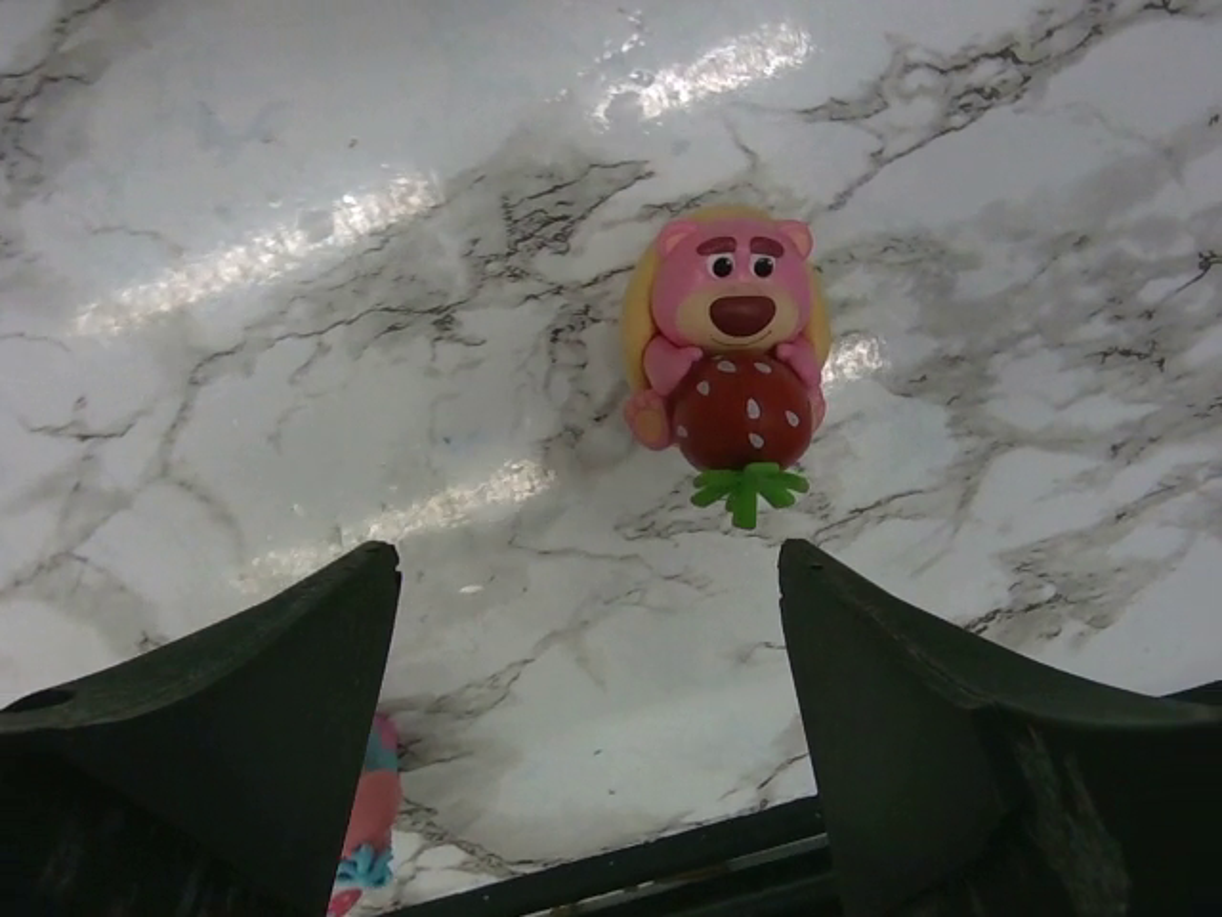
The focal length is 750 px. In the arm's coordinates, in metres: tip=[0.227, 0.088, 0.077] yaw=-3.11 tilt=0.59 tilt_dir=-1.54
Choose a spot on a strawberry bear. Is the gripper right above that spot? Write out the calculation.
Strawberry bear: pixel (730, 352)
Spot straight below the gripper: (594, 464)
Offset right in the image ≈ 0.032 m
Offset up in the image ≈ 0.036 m
Image right, in the arm's axes = (cos(yaw), sin(yaw)) = (cos(-3.11), sin(-3.11)) = (-1.000, -0.032)
Image up, in the arm's axes = (-sin(yaw), cos(yaw)) = (0.032, -1.000)
Move = offset right × image right + offset up × image up = 0.032 × (-1.000, -0.032) + 0.036 × (0.032, -1.000) = (-0.031, -0.037) m
New position = tip + move = (0.227, 0.088) + (-0.031, -0.037) = (0.196, 0.051) m
Distance to move = √((-0.031)² + (-0.037)²) = 0.048 m
Lined up (within 0.02 m)? 0.048 ≥ 0.02, so no
